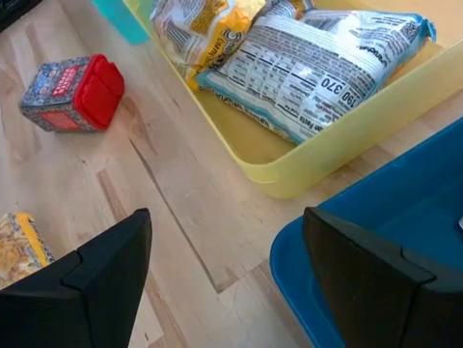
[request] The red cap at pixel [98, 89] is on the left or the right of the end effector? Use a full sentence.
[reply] To grasp the red cap at pixel [98, 89], the jaws have to slide left.
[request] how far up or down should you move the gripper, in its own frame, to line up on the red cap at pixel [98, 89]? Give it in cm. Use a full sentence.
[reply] Viewed through the wrist-mounted camera, the red cap at pixel [98, 89] is displaced vertically from the gripper's boresight by 2.4 centimeters up.
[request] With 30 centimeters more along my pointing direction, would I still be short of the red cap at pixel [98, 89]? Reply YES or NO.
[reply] NO.
